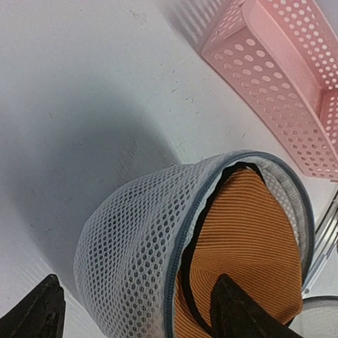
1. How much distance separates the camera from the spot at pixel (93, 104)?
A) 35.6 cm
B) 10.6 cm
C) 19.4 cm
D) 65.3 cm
C
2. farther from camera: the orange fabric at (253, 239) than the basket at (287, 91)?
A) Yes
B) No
B
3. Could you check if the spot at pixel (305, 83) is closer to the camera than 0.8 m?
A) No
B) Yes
B
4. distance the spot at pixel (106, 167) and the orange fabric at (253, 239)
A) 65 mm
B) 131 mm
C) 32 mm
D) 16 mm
B
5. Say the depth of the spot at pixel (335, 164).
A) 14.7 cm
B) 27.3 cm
B
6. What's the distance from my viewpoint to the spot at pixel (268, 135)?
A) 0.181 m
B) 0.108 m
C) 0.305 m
C
